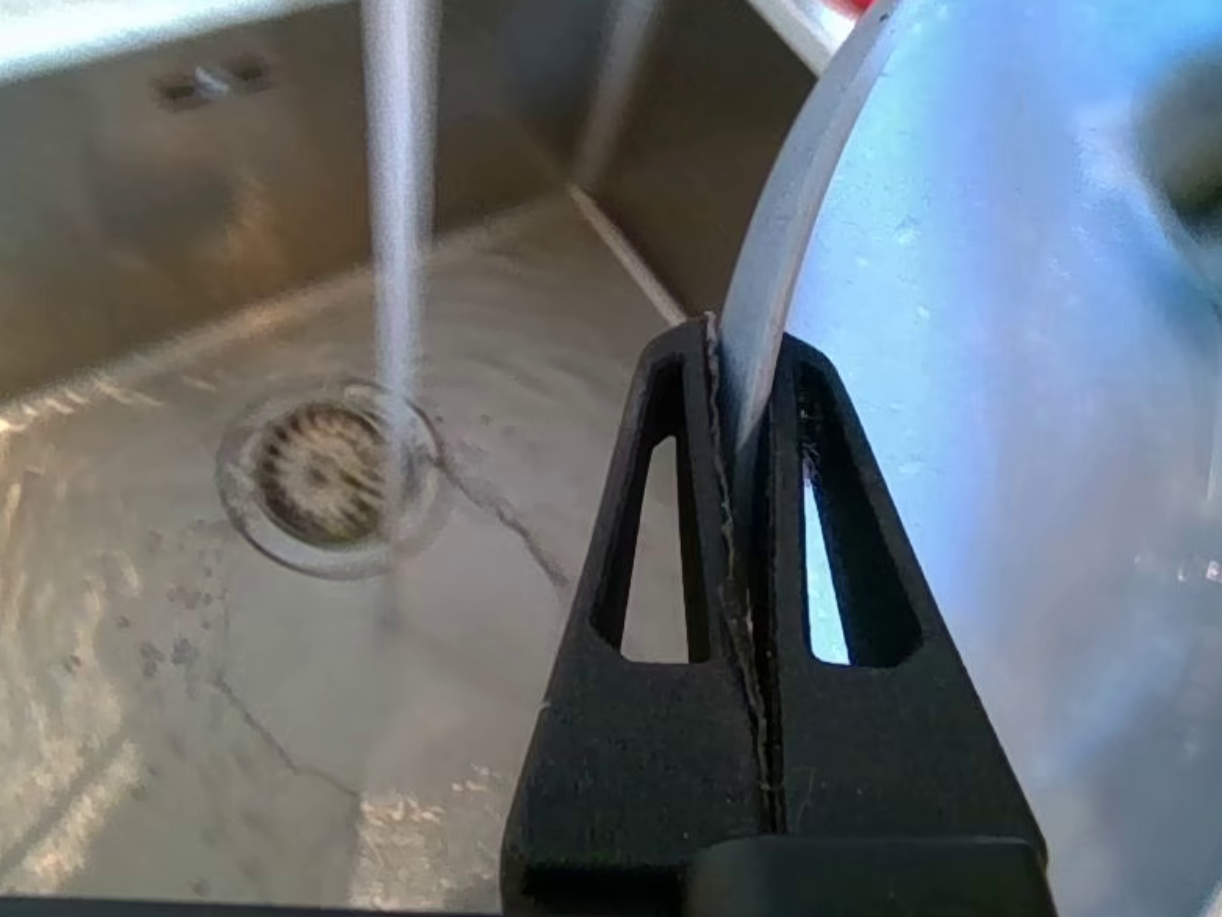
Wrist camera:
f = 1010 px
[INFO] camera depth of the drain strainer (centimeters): 55.1
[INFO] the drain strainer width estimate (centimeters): 11.5
